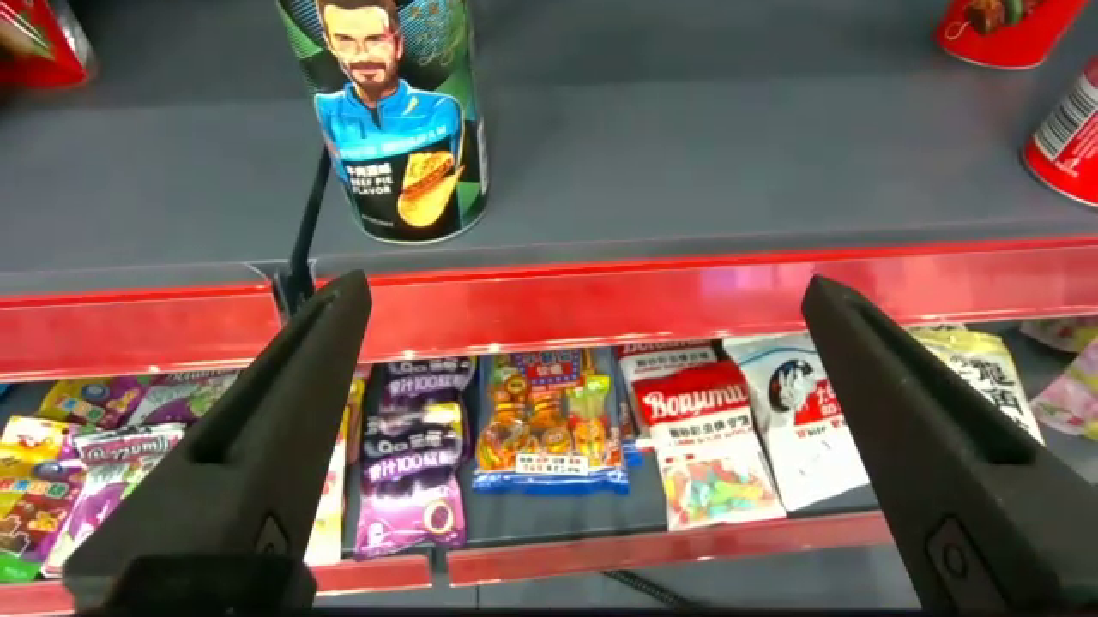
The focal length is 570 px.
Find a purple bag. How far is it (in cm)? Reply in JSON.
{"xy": [417, 434], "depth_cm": 61.0}
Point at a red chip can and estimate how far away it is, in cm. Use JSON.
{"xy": [1061, 146], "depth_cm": 26.8}
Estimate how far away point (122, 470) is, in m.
0.581
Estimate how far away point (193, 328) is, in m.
0.244
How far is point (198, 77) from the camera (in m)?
0.338
